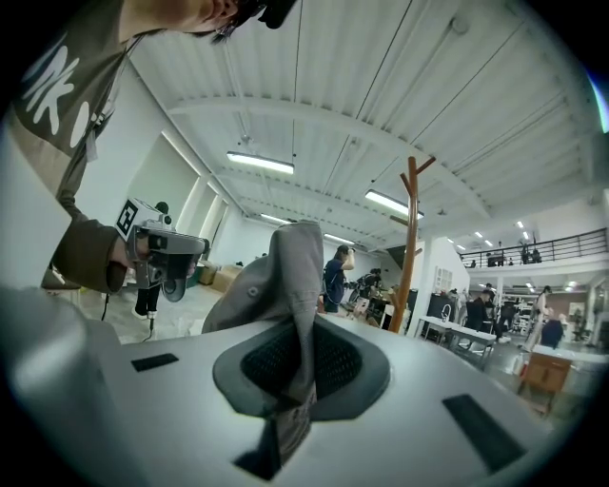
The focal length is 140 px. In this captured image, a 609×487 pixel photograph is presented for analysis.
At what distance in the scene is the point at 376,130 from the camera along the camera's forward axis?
132.0 centimetres

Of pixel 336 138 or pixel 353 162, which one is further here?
pixel 353 162

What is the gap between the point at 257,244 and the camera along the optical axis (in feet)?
15.395

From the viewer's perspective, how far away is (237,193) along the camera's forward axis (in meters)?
4.355

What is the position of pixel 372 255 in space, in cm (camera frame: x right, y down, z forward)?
(232.7, 46.5, 471.1)

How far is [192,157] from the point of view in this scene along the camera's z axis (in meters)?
2.399

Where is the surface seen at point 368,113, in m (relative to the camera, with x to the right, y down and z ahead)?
(0.692, -1.406, 1.186)

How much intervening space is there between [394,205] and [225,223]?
4782 mm

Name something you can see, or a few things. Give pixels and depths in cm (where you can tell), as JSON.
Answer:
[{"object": "coat stand", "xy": [409, 253], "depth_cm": 40.5}, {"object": "cap", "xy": [273, 278]}]

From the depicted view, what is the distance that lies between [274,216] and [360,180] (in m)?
3.041

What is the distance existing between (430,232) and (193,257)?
4304mm

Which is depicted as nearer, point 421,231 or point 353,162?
point 353,162

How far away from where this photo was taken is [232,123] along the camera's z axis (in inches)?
67.39

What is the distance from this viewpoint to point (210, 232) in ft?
13.599

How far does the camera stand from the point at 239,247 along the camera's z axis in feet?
15.081

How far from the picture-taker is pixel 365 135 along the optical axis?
1.310 m

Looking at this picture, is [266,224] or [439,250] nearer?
[439,250]

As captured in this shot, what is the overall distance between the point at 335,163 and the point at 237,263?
3646 millimetres
